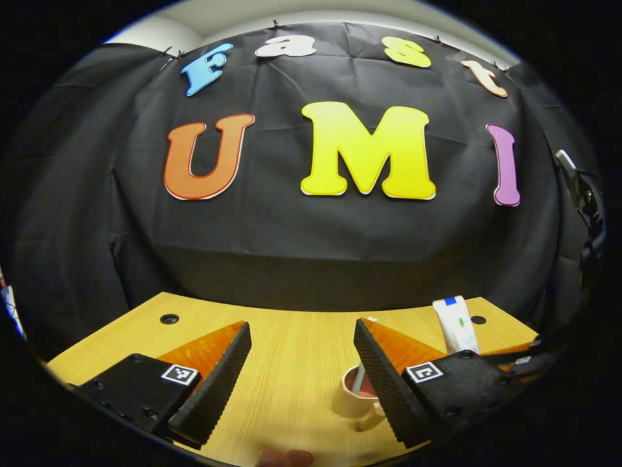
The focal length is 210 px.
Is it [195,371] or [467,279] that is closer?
[195,371]

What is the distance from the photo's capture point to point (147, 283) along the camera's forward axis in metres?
0.49

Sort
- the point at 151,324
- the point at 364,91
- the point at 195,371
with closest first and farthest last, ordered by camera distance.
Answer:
1. the point at 195,371
2. the point at 151,324
3. the point at 364,91

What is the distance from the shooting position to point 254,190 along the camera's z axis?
47.1 cm

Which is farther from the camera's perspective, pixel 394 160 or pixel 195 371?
pixel 394 160

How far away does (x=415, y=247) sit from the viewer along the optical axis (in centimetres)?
46.1

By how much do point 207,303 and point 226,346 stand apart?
45.1cm

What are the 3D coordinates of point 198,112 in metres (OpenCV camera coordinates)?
(-0.343, -0.430, 0.469)

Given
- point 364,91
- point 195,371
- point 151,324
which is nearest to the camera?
point 195,371

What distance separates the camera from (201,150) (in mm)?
471

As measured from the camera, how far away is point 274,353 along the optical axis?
309 millimetres

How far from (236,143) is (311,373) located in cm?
59.6

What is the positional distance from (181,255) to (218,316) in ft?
0.71

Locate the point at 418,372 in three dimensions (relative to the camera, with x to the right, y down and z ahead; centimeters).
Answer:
(4.8, 6.8, 6.2)

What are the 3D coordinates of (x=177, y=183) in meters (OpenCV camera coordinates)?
(-0.364, -0.158, 0.472)

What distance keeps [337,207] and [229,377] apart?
0.43 metres

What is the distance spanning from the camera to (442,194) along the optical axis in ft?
1.45

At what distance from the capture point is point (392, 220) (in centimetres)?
46.1

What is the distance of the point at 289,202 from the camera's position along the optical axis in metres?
0.47

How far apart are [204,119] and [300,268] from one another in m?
0.56

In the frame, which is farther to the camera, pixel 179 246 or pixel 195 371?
pixel 179 246

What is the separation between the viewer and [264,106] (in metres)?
0.47

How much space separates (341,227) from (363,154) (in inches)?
8.24
